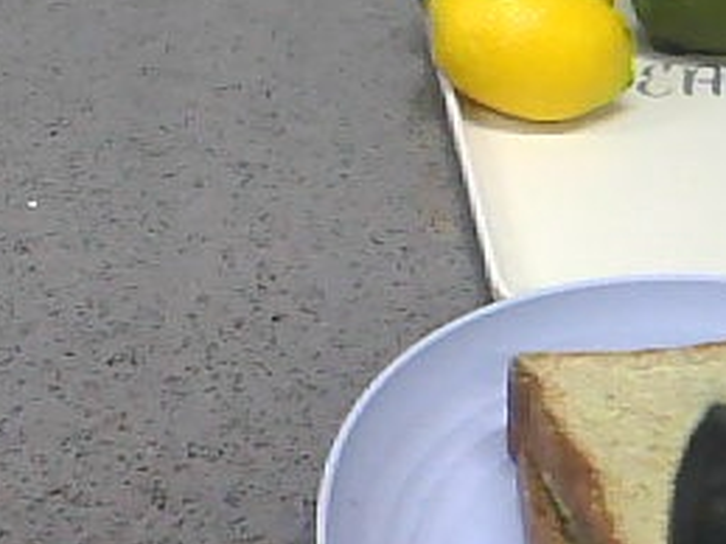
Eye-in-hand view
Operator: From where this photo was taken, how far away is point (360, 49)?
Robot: Close to 24.0 in.
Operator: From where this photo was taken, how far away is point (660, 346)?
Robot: Close to 16.3 in.
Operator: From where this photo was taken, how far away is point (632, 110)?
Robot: Close to 22.3 in.
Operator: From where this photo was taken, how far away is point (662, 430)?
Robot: Close to 13.2 in.
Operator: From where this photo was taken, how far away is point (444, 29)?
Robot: Close to 21.2 in.
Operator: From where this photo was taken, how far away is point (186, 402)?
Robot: Close to 15.9 in.
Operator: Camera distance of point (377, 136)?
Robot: Close to 21.5 in.
